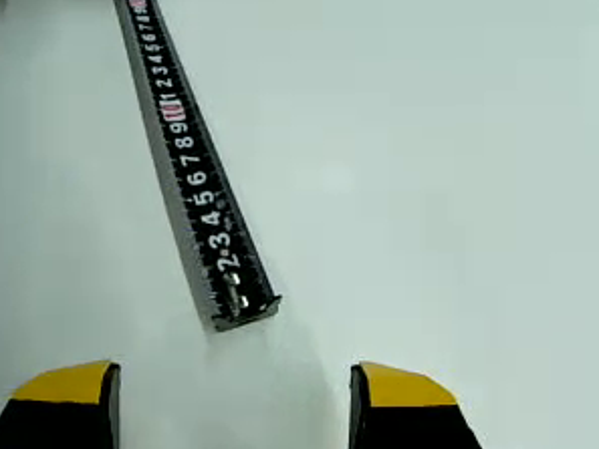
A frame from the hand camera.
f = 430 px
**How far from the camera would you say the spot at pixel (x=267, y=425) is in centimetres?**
approx. 14.6 centimeters

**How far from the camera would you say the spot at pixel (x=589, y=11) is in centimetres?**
approx. 27.3 centimeters

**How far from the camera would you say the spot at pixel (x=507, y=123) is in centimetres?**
approx. 21.0 centimeters

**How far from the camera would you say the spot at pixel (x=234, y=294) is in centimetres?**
approx. 14.9 centimeters

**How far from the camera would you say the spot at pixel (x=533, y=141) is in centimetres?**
approx. 20.8 centimeters

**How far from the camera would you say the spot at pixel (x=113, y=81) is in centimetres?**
approx. 19.7 centimeters

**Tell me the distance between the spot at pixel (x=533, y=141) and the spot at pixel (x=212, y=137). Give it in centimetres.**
approx. 17.1 centimeters

